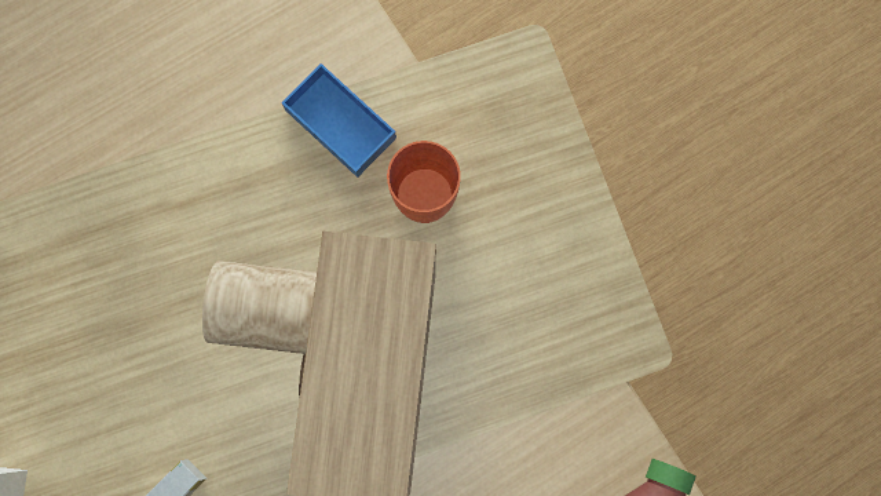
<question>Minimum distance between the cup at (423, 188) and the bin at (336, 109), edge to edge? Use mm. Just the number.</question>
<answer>22</answer>
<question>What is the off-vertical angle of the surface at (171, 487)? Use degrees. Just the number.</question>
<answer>90</answer>
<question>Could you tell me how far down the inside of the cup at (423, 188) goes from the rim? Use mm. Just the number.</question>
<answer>55</answer>
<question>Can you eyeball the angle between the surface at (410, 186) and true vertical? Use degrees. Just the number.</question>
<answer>89</answer>
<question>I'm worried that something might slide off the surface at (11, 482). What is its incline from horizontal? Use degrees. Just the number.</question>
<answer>90</answer>
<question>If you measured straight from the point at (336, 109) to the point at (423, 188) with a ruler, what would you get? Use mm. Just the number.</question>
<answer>87</answer>
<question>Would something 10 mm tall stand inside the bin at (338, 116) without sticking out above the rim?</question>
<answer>yes</answer>
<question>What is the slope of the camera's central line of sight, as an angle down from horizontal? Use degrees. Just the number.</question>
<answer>80</answer>
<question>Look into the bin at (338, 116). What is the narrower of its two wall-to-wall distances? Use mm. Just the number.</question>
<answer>37</answer>
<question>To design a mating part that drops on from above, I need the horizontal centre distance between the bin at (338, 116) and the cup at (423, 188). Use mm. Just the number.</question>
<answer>81</answer>
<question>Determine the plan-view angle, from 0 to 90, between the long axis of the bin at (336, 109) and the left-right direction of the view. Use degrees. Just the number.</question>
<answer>43</answer>
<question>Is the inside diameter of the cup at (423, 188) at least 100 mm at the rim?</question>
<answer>no</answer>
